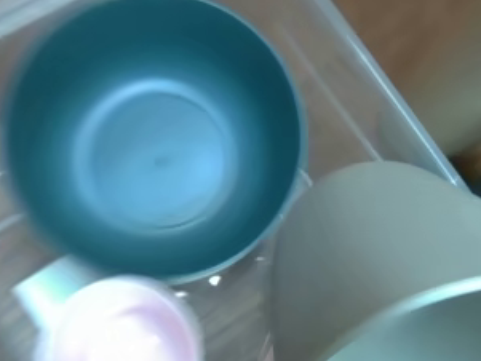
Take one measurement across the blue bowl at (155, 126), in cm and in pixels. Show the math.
Physical size ≈ 16.4 cm
Opposite edges: (90, 263), (218, 6)
Size in the image = √((218 − 90)² + (263 − 6)²) = 287 px
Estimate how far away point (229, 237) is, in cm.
32.8
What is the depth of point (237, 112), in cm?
34.5
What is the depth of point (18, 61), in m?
0.311
